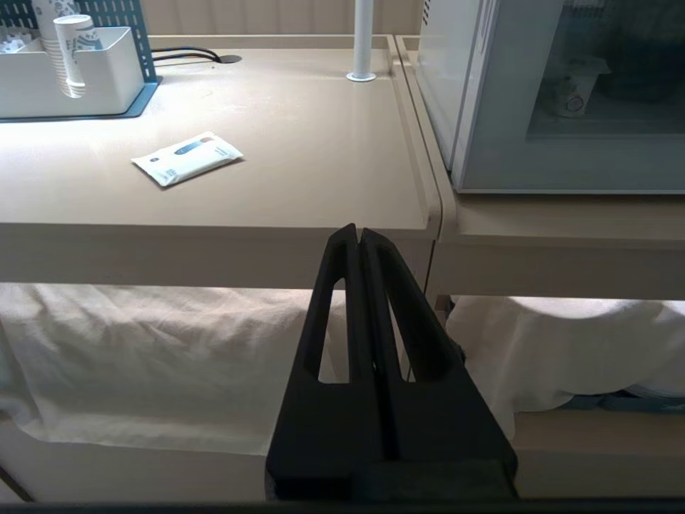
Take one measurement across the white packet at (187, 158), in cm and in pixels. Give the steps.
Physical span ≈ 12.1 cm
Endpoints: (147, 173), (228, 143)
Apparent span = √((228 − 147)² + (173 − 143)²) = 86 px
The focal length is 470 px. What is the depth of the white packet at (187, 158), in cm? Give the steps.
Depth = focal length × physical span / apparent span = 470 × 12.1 / 86 = 66.1 cm
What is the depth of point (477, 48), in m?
0.467
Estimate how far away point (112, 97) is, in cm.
74.2
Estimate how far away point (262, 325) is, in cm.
81.8
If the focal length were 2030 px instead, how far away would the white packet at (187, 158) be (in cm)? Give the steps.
Depth = focal length × physical span / apparent span = 2030 × 12.1 / 86 = 285.6 cm
